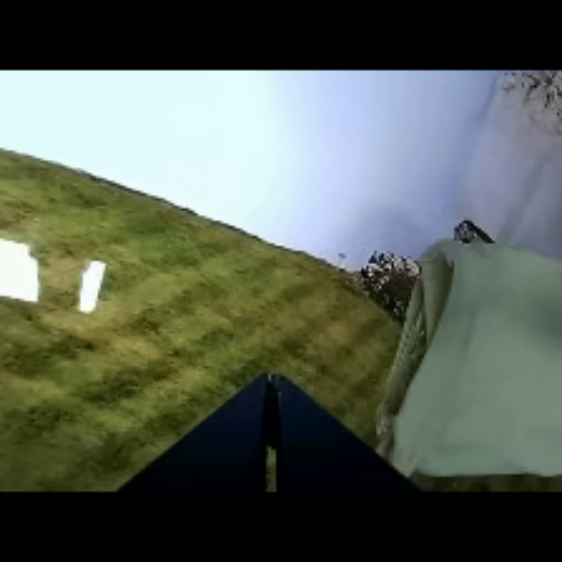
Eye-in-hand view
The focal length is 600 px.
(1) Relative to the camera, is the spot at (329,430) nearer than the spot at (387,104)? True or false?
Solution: true
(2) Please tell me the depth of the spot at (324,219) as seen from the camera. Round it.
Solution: 45 cm
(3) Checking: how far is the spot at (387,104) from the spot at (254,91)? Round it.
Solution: 10 cm
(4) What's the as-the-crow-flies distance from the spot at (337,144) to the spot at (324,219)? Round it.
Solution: 6 cm
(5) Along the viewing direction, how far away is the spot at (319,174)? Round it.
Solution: 44 cm
